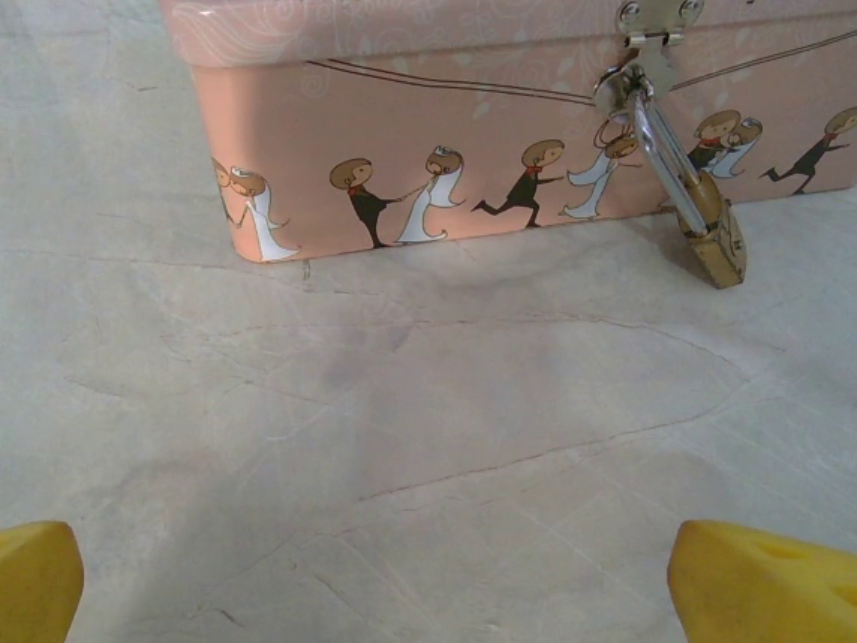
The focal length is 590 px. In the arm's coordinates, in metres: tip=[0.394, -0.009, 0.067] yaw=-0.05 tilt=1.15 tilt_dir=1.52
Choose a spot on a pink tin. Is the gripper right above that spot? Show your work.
Pink tin: at (385, 107)
Where the gripper would land: (369, 632)
Gap right in the image ≈ 0.003 m
Gap up in the image ≈ 0.114 m
Image right, in the arm's axes = (cos(yaw), sin(yaw)) = (cos(-0.05), sin(-0.05)) = (0.999, -0.050)
Image up, in the arm's axes = (-sin(yaw), cos(yaw)) = (0.050, 0.999)
Move = gap right × image right + gap up × image up = 0.003 × (0.999, -0.050) + 0.114 × (0.050, 0.999) = (0.009, 0.114) m
Target = tip + move = (0.394, -0.009) + (0.009, 0.114) = (0.403, 0.105) m
Distance to move = √(0.009² + 0.114²) = 0.114 m
Lined up (within 0.02 m)? 0.114 ≥ 0.02, so no
